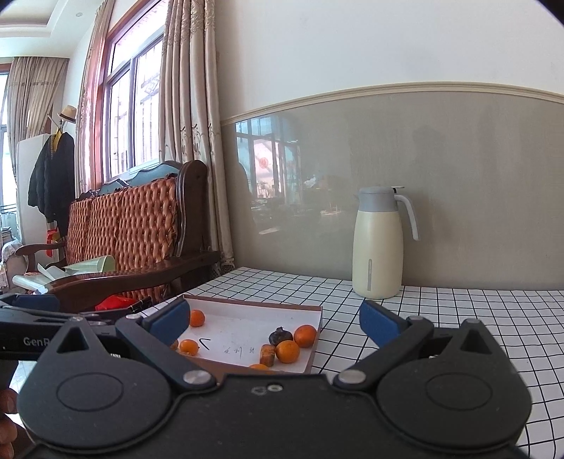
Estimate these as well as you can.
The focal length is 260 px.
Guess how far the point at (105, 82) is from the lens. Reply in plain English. It's roughly 162.4 cm from the lens.
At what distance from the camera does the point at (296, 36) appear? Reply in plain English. Estimated at 72.2 cm.
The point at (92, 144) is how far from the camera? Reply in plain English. I'd estimate 165.2 cm.
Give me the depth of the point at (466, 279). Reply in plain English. Somewhere near 58.9 cm.
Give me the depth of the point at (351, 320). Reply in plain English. Roughly 53.2 cm from the viewpoint.
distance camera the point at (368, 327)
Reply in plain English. It's roughly 12.1 cm from the lens.
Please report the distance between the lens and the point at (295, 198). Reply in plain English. About 83.5 cm.
